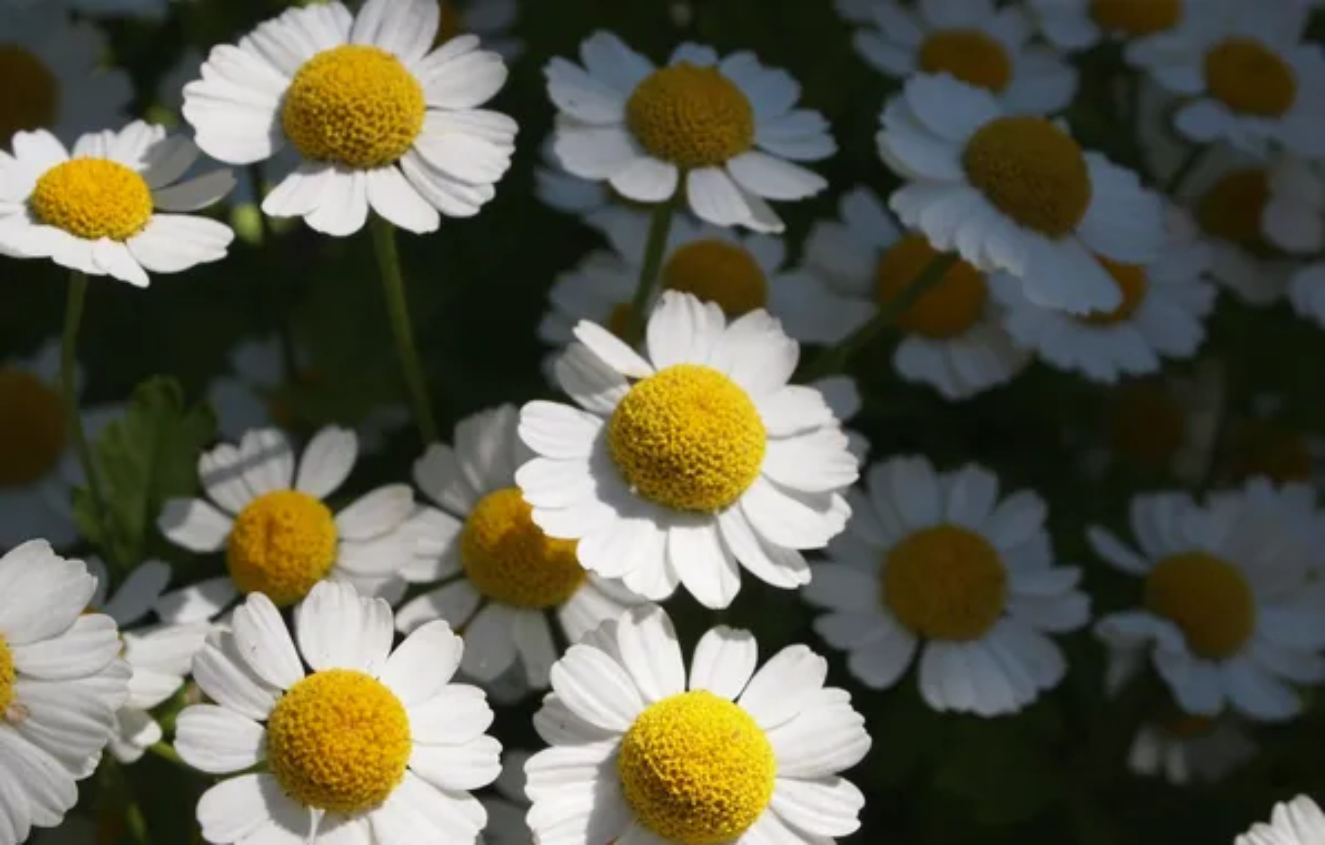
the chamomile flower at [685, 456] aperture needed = 2 cm
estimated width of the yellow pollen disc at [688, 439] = 1 cm
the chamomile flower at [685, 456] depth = 17 cm
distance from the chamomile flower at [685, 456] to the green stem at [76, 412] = 4 cm
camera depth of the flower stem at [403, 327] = 18 cm
